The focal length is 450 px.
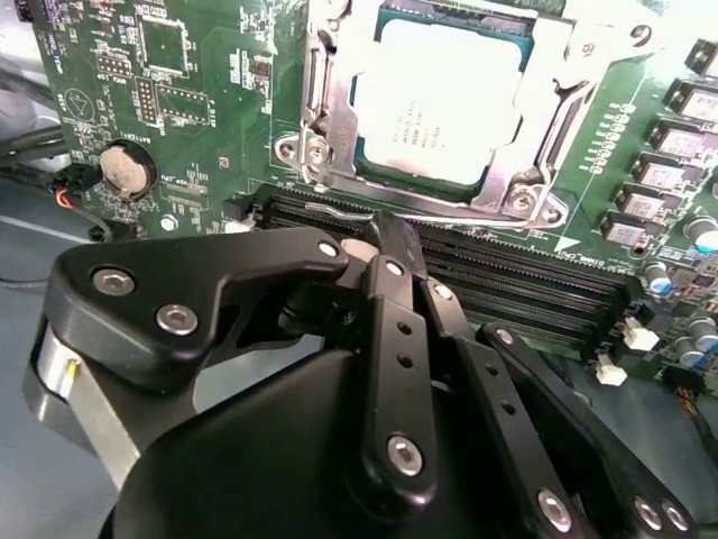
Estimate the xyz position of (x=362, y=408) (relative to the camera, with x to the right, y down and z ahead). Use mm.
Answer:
(1, 23, 71)

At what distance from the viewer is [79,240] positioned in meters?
0.204

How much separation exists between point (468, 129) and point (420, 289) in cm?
5.0

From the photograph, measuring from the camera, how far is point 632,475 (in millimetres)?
89

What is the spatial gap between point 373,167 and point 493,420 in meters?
0.093

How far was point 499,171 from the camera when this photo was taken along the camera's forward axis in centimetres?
14.0

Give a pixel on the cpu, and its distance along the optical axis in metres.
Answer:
(442, 96), 0.129 metres

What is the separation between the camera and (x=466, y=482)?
0.074 m

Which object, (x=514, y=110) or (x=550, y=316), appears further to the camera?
(x=550, y=316)

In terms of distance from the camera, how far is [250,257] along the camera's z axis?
0.319 feet

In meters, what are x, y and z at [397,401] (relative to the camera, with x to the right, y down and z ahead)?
(0.007, 0.022, 0.073)

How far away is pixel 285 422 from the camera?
0.070 m

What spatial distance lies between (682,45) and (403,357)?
11.1 centimetres

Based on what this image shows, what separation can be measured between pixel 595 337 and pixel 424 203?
8.3 cm

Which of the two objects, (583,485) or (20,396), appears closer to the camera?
(583,485)

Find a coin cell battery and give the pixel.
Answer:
(122,168)

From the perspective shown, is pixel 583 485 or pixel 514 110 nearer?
pixel 583 485

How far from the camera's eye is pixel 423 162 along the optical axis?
0.468 ft

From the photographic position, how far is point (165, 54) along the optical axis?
0.491 feet
